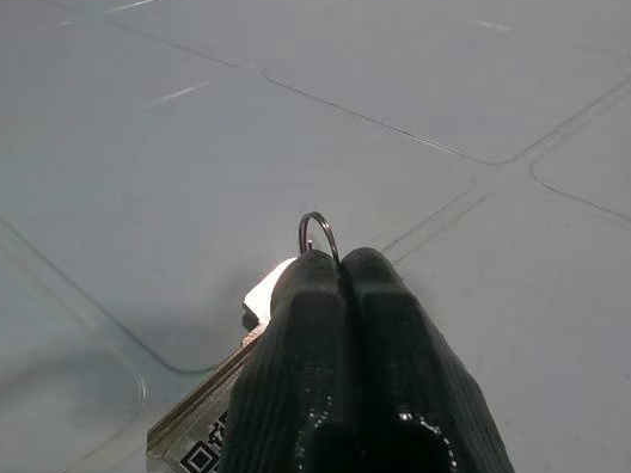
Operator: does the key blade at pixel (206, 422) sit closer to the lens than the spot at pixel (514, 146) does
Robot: Yep
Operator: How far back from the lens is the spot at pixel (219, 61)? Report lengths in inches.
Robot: Approx. 8 inches
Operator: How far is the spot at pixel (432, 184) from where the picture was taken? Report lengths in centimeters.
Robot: Approx. 15 centimeters
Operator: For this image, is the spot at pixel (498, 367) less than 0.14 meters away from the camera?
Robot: Yep
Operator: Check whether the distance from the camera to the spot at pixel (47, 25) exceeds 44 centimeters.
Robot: Nope
